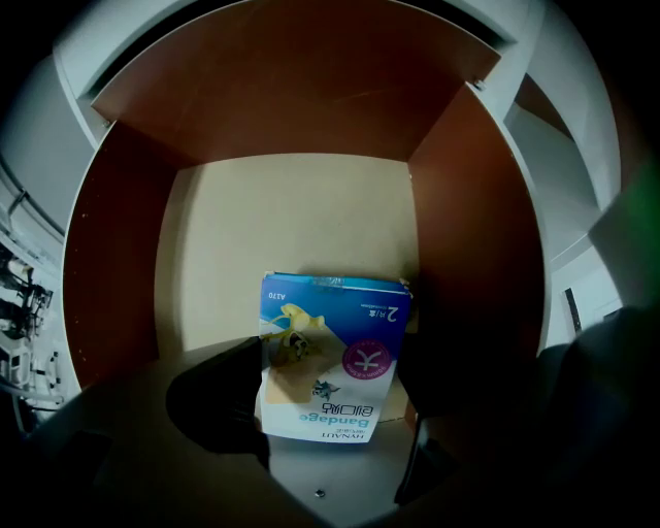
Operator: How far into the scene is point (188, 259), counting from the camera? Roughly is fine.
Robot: 13 cm
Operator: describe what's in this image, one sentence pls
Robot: A wrist or gripper camera looks down into an open bin with reddish-brown sides and a beige bottom, where a blue and white bandage box sits between two dark gripper fingers.
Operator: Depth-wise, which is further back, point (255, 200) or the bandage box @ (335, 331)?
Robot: point (255, 200)
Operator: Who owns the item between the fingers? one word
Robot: Unknown
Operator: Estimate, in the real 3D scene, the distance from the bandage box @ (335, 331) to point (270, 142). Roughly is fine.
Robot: 17 cm
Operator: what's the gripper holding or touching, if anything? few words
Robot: a blue and white box
